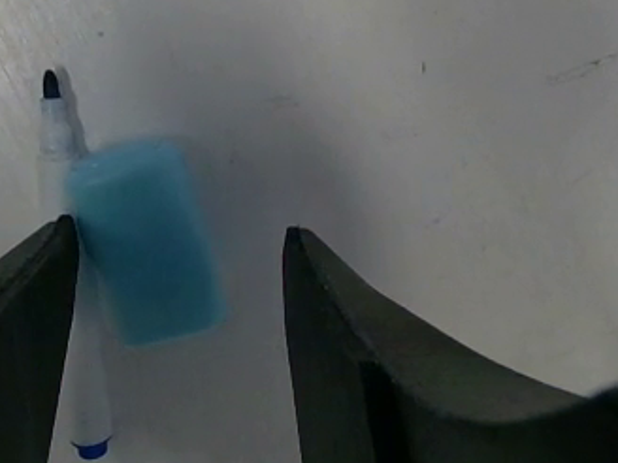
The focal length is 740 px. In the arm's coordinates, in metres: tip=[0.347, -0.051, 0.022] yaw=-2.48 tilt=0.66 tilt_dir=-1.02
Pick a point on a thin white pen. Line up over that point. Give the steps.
Thin white pen: pixel (87, 401)
Going straight down, the gripper lands at: (179, 241)
Gap right in the image ~ -0.021 m
Gap up in the image ~ -0.045 m
Image right, in the arm's axes = (cos(yaw), sin(yaw)) = (cos(-2.48), sin(-2.48)) = (-0.789, -0.614)
Image up, in the arm's axes = (-sin(yaw), cos(yaw)) = (0.614, -0.789)
Move = gap right * image right + gap up * image up = -0.021 * (-0.789, -0.614) + (-0.045) * (0.614, -0.789) = (-0.011, 0.048) m
Goal = tip + move = (0.347, -0.051) + (-0.011, 0.048) = (0.336, -0.003) m
Distance to move = sqrt((-0.011)**2 + 0.048**2) = 0.049 m
Lined up before moving (within 0.02 m)? 0.049 >= 0.02, so no
